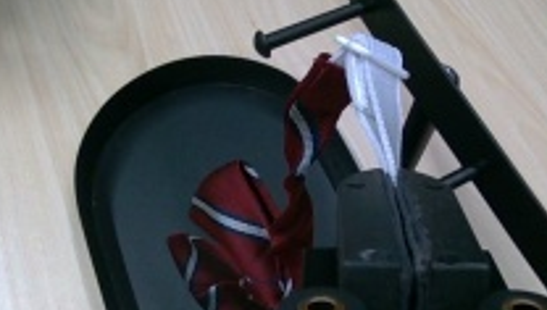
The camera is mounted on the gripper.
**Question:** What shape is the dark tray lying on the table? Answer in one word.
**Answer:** Oval

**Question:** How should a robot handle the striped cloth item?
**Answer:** Grip it gently and lift it slowly so the fabric doesn't snag or crease.

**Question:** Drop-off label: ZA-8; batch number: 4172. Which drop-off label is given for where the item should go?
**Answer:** The drop-off label is ZA-8.

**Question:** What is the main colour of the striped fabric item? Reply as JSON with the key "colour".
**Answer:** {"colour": "dark red"}

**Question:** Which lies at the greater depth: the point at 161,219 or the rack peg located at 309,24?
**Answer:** That would be the point at 161,219.

